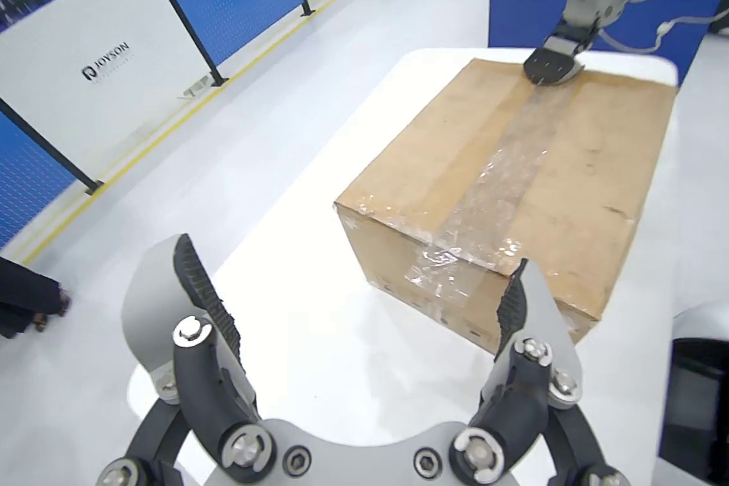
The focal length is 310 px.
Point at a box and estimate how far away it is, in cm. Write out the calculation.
Pixel: (507, 169)
Edge pixels: (379, 155), (632, 235)
Apparent span = sqrt((632 - 379)**2 + (235 - 155)**2) = 265 px
Actual span ~ 23.1 cm
Depth = focal length * actual span / apparent span = 310 * 23.1 / 265 = 27.0 cm
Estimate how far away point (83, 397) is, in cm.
123.2
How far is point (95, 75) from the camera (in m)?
2.08
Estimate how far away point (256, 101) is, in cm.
246.4
